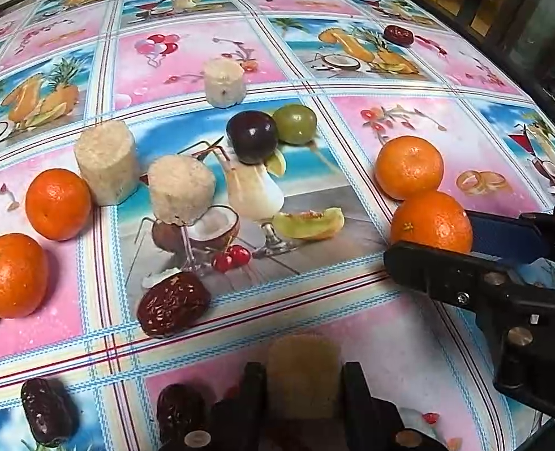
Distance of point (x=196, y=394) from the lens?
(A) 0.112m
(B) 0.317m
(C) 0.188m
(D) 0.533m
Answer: A
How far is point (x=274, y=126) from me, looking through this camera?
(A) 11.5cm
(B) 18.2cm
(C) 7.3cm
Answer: B
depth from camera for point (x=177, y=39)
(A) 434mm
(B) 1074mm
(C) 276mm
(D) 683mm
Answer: C
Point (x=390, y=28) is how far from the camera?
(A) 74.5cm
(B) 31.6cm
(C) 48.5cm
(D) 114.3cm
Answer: B
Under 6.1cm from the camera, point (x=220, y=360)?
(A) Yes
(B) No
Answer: B
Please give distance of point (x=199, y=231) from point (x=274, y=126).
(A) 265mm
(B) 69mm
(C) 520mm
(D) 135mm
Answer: B
